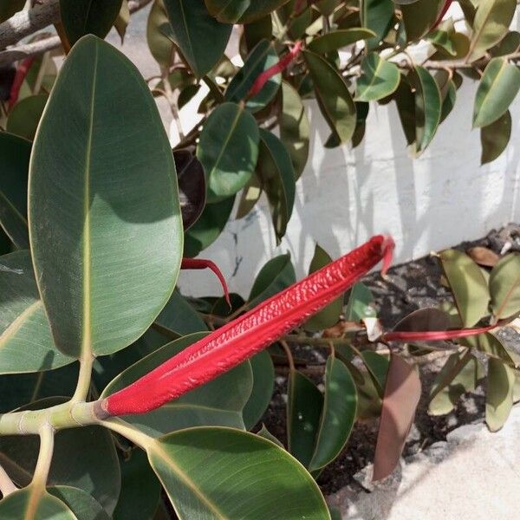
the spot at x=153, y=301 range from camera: 57.8 centimetres
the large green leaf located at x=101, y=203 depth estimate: 58.8 centimetres
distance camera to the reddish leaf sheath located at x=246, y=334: 41.5 centimetres
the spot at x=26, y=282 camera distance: 63.2 centimetres
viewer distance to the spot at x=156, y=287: 57.9 centimetres
